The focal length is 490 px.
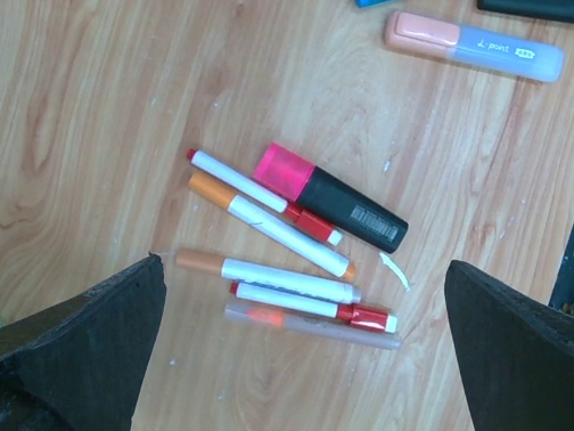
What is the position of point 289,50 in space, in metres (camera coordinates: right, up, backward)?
(0.002, 0.109, -0.325)

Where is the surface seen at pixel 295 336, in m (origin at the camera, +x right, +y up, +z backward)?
(0.006, -0.082, -0.334)

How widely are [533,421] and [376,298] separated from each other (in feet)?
0.80

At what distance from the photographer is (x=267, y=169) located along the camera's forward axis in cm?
31.4

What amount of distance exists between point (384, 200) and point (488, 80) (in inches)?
4.25

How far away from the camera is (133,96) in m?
0.33

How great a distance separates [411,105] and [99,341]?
274 mm

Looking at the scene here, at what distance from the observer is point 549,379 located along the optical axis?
0.277 ft

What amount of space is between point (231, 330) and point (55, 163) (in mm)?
159

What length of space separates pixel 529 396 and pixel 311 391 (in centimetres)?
26.0

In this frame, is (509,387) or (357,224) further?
(357,224)

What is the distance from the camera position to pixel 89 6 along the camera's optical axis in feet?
1.06

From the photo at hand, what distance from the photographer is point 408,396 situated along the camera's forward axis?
337 mm

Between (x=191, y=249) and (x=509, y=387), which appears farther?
(x=191, y=249)

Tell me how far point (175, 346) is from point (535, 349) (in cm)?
27.9

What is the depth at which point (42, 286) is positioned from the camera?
13.03 inches

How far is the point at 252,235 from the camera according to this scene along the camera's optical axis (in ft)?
1.08

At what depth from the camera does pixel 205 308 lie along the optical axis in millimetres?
333

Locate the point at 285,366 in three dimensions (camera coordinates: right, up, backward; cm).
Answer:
(-0.1, -10.2, -33.5)

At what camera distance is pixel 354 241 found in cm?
33.1

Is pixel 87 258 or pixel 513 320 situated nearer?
pixel 513 320
